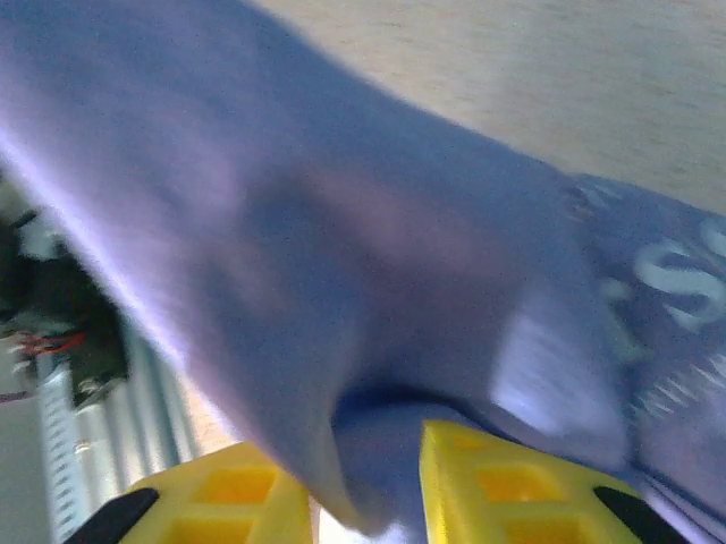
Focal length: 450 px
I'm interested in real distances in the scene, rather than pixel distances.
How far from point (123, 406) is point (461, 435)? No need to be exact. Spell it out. Thirty-seven centimetres
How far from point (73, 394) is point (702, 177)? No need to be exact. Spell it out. Fifty centimetres
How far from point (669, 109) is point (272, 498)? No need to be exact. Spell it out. Twenty-eight centimetres
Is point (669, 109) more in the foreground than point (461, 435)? No
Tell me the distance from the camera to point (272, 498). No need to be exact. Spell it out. Six centimetres
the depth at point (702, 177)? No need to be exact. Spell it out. Twenty-two centimetres
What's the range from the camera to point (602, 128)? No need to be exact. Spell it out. Twenty-five centimetres
